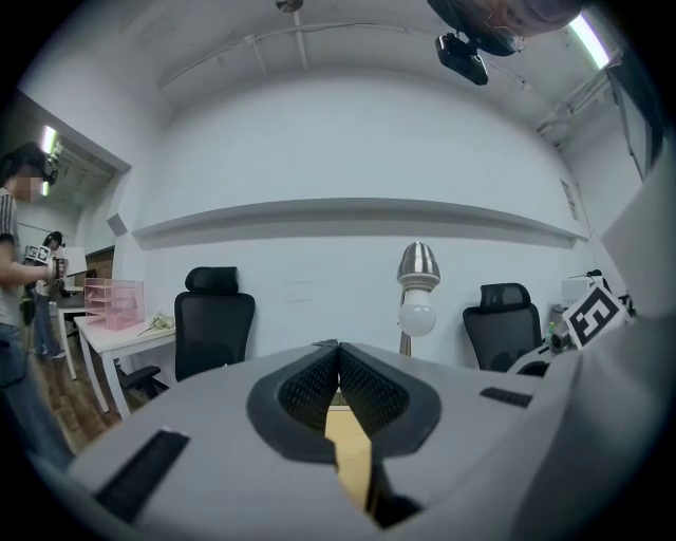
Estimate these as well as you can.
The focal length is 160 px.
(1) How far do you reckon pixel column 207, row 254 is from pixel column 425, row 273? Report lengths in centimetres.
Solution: 121.0
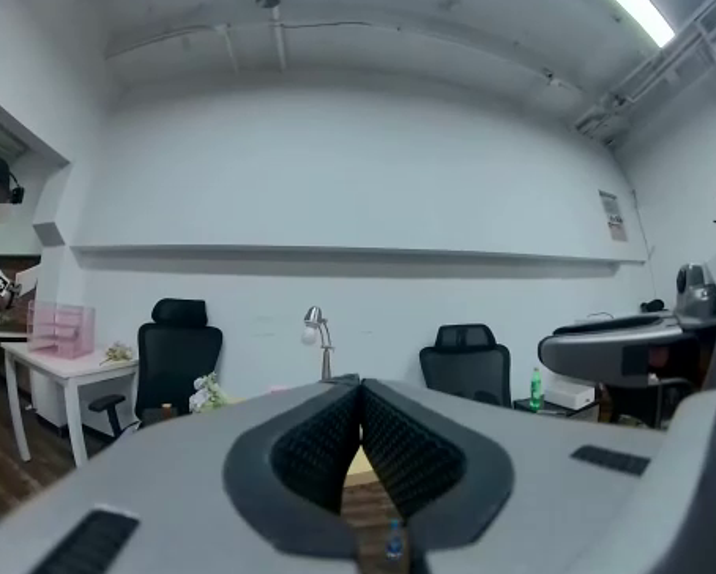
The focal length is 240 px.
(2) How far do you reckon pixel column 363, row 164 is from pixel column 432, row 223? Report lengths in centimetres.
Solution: 58.6
